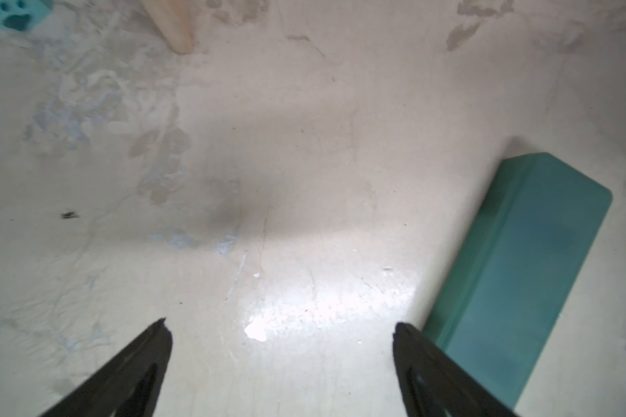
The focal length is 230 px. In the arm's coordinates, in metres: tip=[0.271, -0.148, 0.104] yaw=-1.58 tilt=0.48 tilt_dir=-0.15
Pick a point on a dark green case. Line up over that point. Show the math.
Dark green case: pixel (526, 246)
Spot straight below the gripper: (275, 271)
Gap right in the picture ~ 0.190 m
Gap up in the picture ~ 0.019 m
Picture right, in the arm's axes = (cos(yaw), sin(yaw)) = (cos(-1.58), sin(-1.58)) = (-0.009, -1.000)
Picture up, in the arm's axes = (-sin(yaw), cos(yaw)) = (1.000, -0.009)
Move = gap right * picture right + gap up * picture up = 0.190 * (-0.009, -1.000) + 0.019 * (1.000, -0.009) = (0.017, -0.190) m
New position = tip + move = (0.271, -0.148) + (0.017, -0.190) = (0.288, -0.338) m
Length of the move = sqrt(0.017**2 + (-0.190)**2) = 0.191 m
Lined up already (within 0.02 m)? 0.191 >= 0.02, so no
